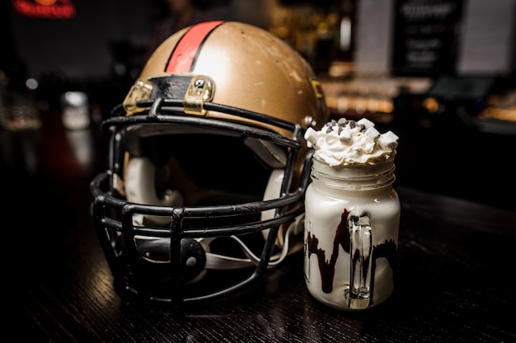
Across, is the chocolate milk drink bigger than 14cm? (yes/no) No
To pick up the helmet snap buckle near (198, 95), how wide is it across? Approximately 2.4cm
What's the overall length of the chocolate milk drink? Approximately 15.3cm
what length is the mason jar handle Approximately 7.6cm
